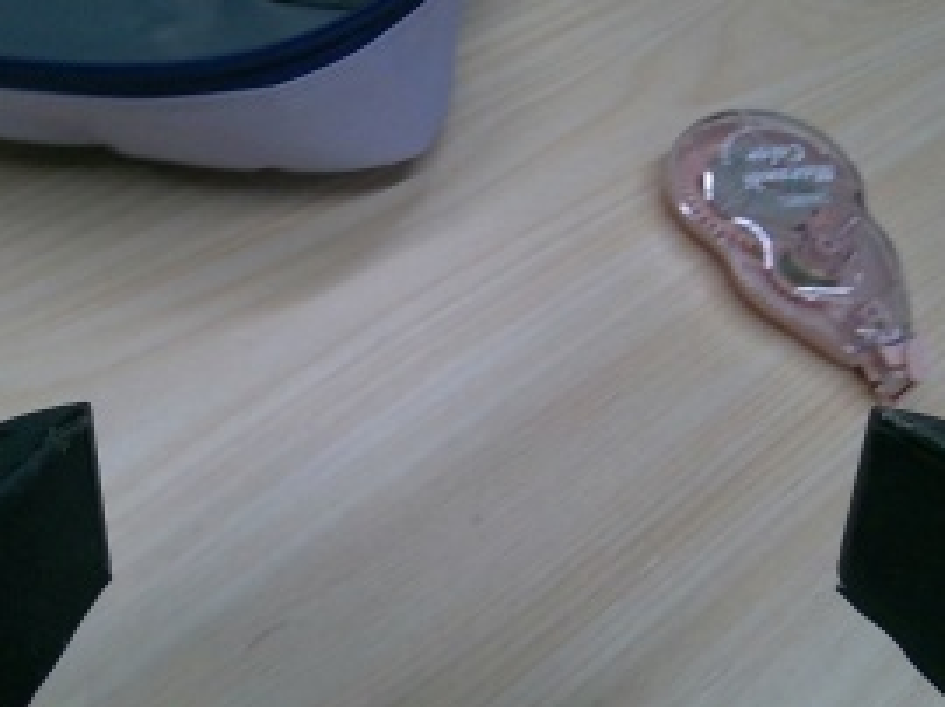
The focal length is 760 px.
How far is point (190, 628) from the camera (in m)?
0.14
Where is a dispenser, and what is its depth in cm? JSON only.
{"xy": [796, 239], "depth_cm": 19.5}
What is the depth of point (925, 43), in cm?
26.2
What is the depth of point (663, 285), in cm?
19.5
